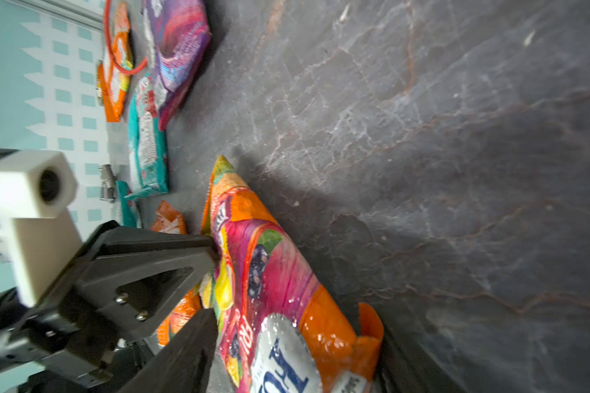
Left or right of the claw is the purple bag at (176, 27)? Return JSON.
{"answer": "left"}

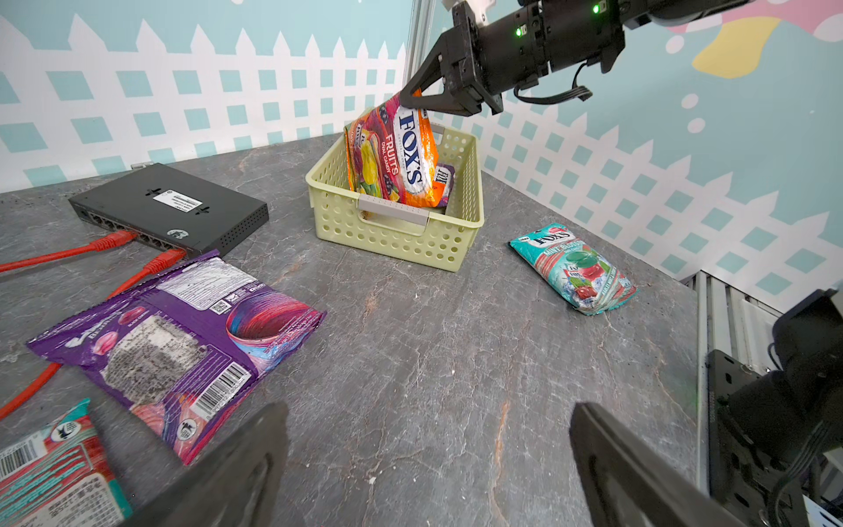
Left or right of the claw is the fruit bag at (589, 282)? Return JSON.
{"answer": "right"}

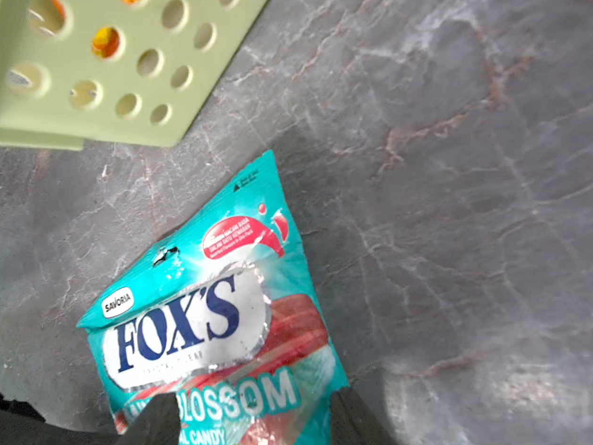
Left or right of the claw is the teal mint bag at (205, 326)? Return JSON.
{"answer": "left"}

